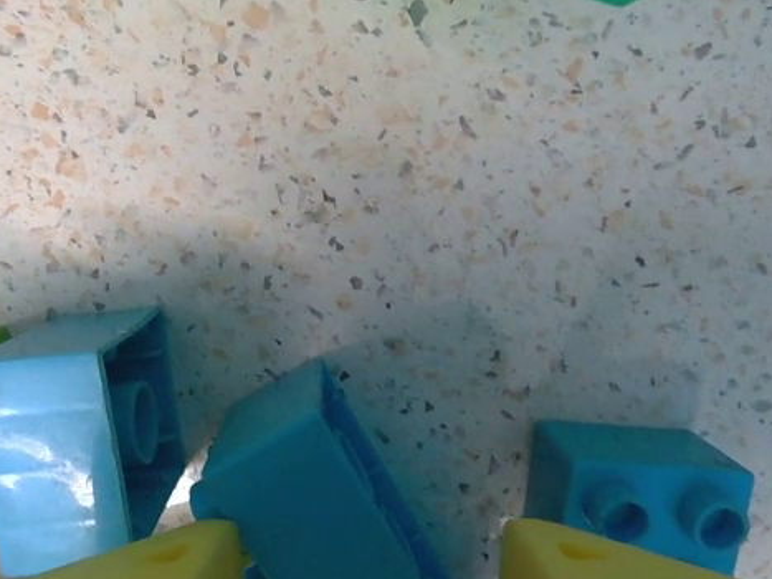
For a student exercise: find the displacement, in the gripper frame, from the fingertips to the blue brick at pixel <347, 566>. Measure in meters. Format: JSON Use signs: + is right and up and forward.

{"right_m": -0.003, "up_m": -0.002, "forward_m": -0.002}

